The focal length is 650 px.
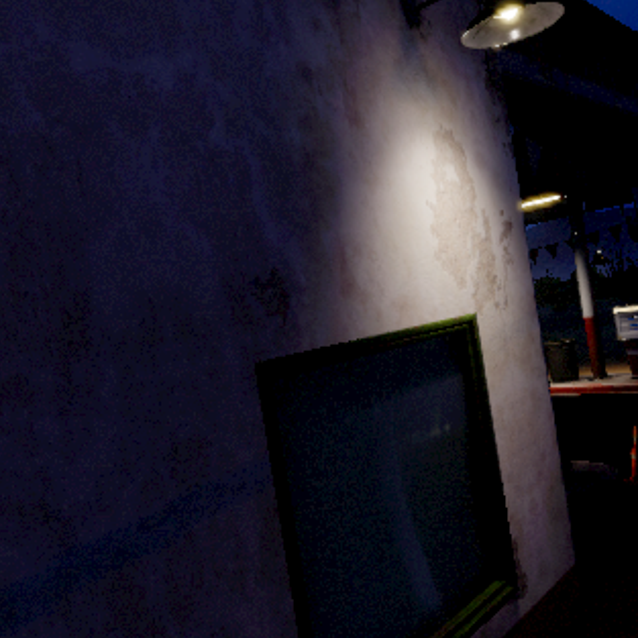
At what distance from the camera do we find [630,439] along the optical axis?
34.6 ft

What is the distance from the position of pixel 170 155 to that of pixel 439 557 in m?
2.38

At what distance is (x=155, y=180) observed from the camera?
219cm

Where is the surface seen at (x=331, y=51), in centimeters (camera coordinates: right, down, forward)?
(5, -122, 305)

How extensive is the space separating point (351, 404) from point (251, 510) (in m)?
0.79

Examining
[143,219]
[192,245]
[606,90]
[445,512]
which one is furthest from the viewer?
[606,90]

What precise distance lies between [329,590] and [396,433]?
83 cm

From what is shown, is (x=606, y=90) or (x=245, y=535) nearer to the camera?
(x=245, y=535)

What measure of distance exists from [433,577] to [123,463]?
196 cm

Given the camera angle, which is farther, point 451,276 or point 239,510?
point 451,276

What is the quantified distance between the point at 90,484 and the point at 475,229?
279cm

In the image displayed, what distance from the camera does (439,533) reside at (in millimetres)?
3388

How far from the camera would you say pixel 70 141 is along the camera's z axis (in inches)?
76.9

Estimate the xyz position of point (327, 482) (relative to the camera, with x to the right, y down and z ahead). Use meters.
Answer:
(0.03, 0.70, 2.77)

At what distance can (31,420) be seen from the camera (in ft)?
5.75

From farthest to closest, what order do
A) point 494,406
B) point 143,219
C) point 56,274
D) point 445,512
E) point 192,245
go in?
point 494,406, point 445,512, point 192,245, point 143,219, point 56,274

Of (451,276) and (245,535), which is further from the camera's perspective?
(451,276)

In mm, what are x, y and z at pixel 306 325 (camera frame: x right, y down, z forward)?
(-56, 29, 2707)

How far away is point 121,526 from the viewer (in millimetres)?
1935

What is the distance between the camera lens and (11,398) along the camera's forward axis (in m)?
1.72

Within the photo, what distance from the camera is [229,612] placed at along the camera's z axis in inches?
87.4

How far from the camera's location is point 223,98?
249 cm

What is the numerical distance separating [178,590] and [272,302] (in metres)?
1.10
